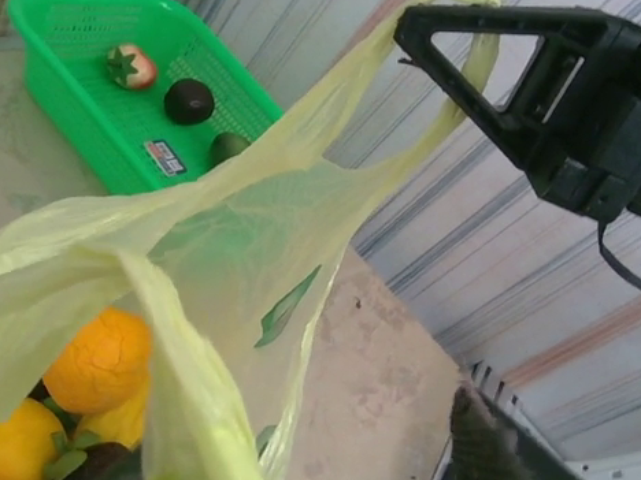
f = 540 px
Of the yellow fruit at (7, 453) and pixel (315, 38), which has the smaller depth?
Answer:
The closer one is the yellow fruit at (7, 453).
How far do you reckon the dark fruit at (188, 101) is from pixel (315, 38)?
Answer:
Around 22.2 centimetres.
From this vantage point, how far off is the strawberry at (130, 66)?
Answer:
About 65.9 centimetres from the camera.
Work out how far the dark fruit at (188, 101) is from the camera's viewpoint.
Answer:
It's 68.0 centimetres away.
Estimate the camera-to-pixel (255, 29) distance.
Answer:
81.4 centimetres or so.
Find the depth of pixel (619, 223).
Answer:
Pixel (619, 223) sits about 67.7 centimetres away.
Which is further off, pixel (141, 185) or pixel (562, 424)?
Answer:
Looks like pixel (562, 424).
